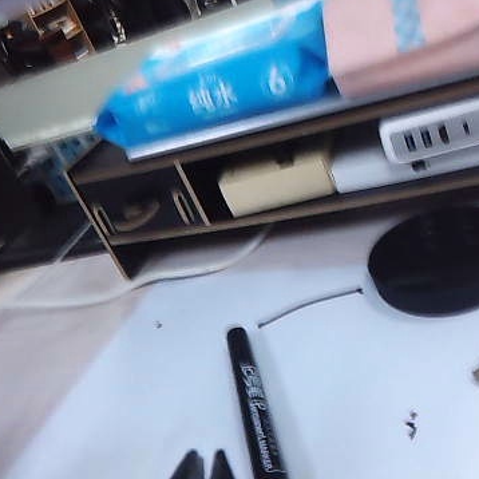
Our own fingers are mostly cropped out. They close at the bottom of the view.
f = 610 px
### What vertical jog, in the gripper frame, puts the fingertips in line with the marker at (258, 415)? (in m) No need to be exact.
0.19 down

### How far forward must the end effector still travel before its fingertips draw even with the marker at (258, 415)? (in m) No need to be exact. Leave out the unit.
0.17

